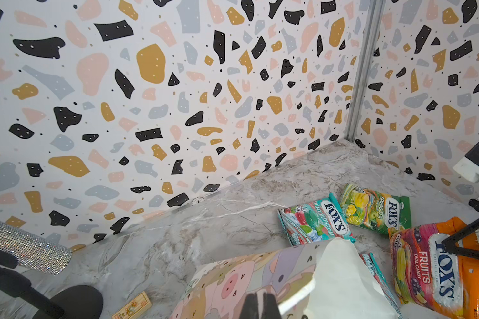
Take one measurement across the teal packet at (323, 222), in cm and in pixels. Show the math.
Real size ~ 14.3 cm
Opposite edges: (287, 235), (344, 216)
Size in the image = sqrt((344 - 287)**2 + (235 - 216)**2) = 60 px
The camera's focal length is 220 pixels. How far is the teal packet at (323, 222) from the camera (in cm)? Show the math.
Distance from the camera = focal length * real size / size in the image = 220 * 14.3 / 60 = 52.4 cm
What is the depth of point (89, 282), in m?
0.45
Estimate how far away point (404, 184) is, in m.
0.62
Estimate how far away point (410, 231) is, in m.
0.37
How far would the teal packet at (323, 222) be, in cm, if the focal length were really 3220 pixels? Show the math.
Distance from the camera = focal length * real size / size in the image = 3220 * 14.3 / 60 = 767.4 cm
